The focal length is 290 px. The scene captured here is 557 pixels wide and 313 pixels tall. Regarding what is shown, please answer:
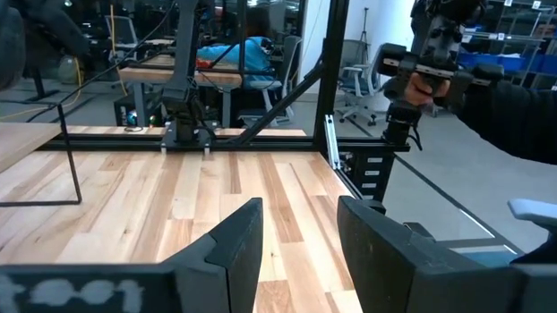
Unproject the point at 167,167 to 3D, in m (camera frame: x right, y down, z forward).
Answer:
(-0.254, 0.025, 0.658)

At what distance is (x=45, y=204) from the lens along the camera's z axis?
496mm

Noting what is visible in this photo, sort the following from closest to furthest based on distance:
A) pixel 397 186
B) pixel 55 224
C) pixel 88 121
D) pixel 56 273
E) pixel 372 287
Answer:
pixel 56 273 < pixel 372 287 < pixel 55 224 < pixel 397 186 < pixel 88 121

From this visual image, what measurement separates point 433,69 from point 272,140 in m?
0.473

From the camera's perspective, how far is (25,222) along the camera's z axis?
450mm

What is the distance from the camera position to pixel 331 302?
361mm

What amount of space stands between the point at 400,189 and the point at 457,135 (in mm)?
2173

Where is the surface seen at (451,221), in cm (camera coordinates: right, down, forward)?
(125.7, 47.1, 208.9)

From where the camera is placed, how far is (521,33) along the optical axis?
13.863 ft

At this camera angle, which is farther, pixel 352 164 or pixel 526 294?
pixel 352 164

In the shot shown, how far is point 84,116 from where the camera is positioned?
128.14 inches

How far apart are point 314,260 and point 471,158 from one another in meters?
3.518

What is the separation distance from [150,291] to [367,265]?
6.2cm

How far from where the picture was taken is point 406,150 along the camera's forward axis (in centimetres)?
86.8

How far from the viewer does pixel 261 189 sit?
60.6cm

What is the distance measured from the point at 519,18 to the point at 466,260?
570.3cm

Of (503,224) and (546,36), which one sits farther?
(546,36)

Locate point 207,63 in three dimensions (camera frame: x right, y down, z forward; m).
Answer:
(-0.501, -0.653, 2.039)

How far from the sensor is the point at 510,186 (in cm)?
267.3

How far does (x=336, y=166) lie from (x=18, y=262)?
2.008 ft

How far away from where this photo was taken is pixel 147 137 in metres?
0.770

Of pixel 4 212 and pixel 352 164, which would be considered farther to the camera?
pixel 352 164

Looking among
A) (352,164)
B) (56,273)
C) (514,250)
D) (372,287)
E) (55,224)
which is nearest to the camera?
(56,273)
